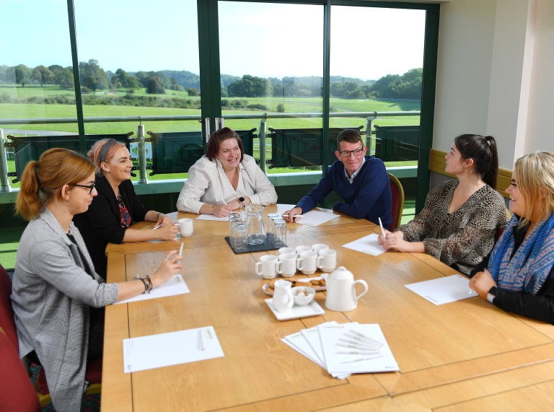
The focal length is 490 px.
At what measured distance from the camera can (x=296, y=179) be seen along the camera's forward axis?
499 centimetres

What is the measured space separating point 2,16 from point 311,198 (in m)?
2.92

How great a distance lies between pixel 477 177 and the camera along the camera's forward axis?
248cm

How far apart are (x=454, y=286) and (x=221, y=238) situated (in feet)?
3.98

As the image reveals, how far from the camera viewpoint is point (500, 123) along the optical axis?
13.3ft

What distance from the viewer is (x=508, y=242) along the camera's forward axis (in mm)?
1945

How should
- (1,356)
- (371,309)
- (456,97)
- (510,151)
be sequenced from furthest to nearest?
(456,97), (510,151), (371,309), (1,356)

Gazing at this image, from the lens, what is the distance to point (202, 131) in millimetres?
4535

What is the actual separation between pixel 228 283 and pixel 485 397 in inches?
40.5

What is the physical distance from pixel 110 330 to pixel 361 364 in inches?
31.6

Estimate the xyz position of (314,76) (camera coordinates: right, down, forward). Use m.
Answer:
(0.36, -1.23, 4.70)

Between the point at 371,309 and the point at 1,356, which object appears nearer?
the point at 1,356

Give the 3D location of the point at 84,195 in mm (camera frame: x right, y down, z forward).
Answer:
(-788, -41, 2025)

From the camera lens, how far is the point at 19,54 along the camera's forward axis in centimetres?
403

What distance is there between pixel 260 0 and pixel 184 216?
2.35m

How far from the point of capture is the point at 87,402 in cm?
245

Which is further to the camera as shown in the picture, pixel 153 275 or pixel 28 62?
pixel 28 62

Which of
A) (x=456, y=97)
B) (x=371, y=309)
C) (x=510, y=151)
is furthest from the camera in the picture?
(x=456, y=97)

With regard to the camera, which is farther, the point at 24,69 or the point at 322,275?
the point at 24,69

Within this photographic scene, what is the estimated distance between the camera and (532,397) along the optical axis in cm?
123

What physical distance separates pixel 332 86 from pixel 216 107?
1158 mm

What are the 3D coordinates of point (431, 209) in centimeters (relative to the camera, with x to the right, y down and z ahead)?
(85, 2, 273)

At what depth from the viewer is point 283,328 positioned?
1.58 metres
